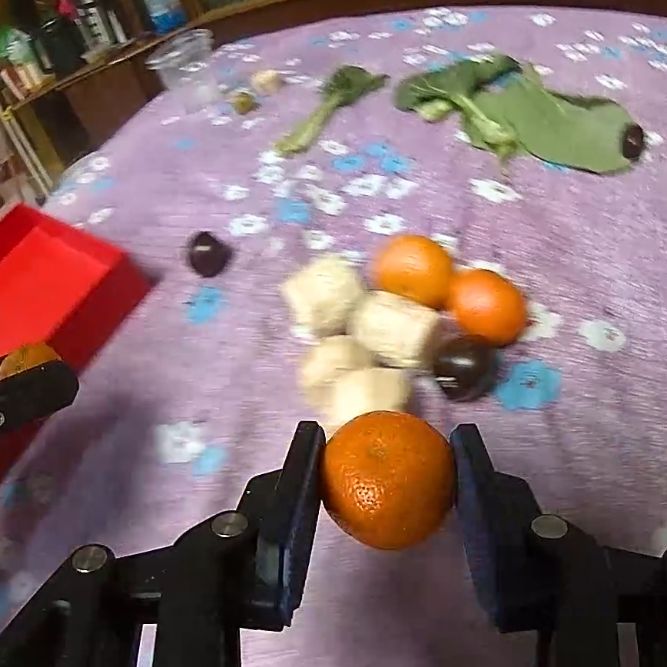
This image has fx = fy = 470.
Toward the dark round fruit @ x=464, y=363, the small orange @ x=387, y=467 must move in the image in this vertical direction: up.
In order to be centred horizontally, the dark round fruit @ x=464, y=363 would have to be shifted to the left.
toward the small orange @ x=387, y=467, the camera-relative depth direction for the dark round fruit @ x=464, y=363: closer
